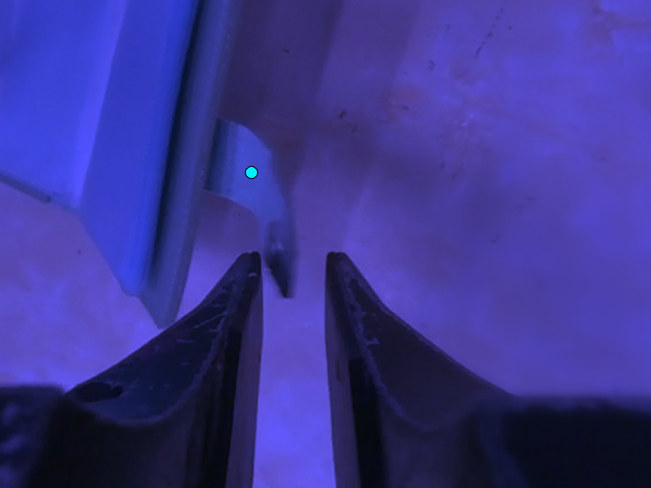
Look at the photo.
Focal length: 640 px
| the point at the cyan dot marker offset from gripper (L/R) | Left: 0.5 inches |
